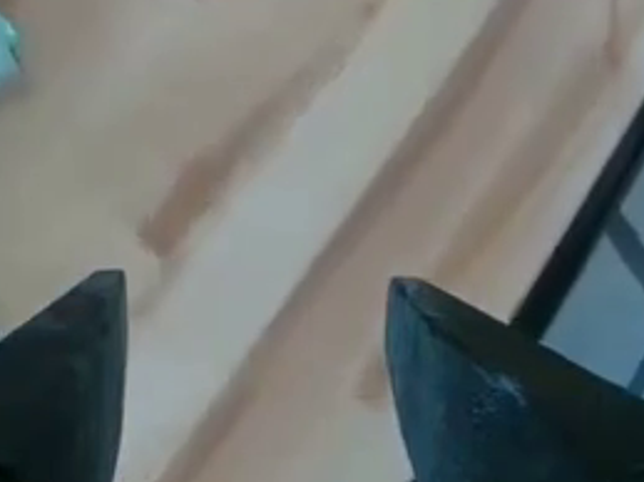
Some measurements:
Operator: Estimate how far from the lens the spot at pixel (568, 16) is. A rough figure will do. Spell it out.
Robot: three hundred forty-one millimetres
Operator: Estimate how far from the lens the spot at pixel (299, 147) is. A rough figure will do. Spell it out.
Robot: two hundred sixty-one millimetres
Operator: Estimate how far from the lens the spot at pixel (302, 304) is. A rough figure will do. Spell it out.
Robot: two hundred seventy millimetres
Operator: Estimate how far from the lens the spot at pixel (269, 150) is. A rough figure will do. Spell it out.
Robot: two hundred fifty-three millimetres
